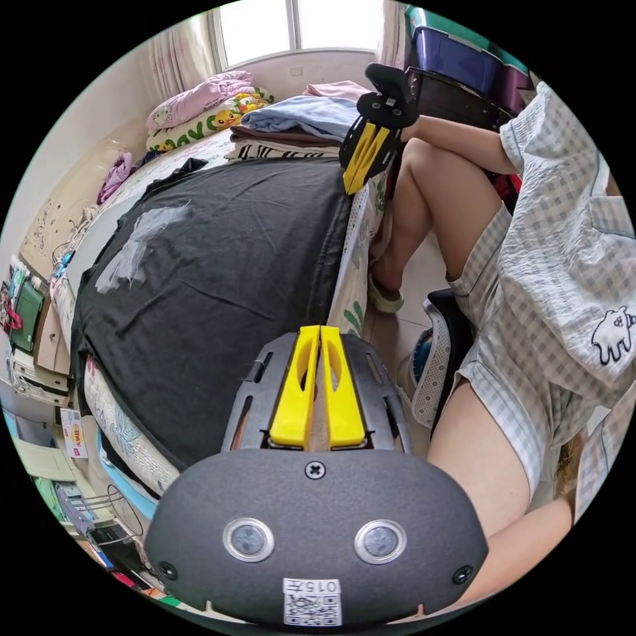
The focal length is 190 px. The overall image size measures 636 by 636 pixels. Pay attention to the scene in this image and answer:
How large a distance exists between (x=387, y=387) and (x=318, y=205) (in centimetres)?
22.3

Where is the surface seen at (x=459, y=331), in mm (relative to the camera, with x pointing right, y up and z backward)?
(298, -18, -333)

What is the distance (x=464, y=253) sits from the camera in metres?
0.26

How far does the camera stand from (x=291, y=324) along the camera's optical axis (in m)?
0.16

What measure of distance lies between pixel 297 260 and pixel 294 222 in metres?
0.06

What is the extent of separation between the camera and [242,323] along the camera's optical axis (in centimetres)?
15.3

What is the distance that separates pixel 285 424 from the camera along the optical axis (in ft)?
0.21

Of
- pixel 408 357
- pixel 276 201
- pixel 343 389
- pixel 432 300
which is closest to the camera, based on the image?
pixel 343 389

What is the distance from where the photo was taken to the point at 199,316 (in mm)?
157

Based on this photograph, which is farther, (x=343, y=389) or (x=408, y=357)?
(x=408, y=357)

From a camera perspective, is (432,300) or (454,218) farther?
(432,300)

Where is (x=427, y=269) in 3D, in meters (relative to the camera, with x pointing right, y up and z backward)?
(0.486, 0.245, -0.742)

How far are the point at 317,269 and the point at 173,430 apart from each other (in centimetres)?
20.8

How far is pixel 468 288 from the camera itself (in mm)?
271

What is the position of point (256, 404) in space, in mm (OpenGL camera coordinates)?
(-27, -33, -70)

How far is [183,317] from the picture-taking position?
15.8cm

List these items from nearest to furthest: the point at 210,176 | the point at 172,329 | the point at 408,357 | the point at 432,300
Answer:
1. the point at 172,329
2. the point at 210,176
3. the point at 432,300
4. the point at 408,357

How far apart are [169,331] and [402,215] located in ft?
1.72

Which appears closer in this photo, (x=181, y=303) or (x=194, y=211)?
(x=181, y=303)

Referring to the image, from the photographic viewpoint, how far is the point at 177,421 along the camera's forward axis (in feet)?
0.40

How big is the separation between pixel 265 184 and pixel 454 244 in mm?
353

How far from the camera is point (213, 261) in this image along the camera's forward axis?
0.18 meters

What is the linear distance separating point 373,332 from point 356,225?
0.47 meters
